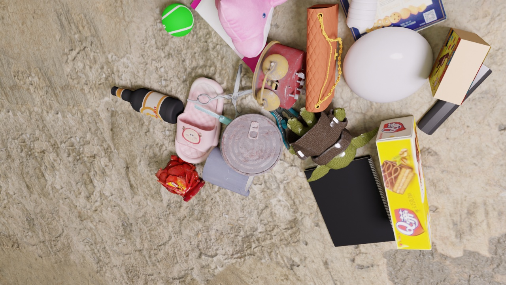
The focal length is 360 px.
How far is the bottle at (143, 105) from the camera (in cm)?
86.5
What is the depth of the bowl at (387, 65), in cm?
62.7
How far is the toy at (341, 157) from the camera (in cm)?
71.6
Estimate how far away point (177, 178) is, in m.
0.852
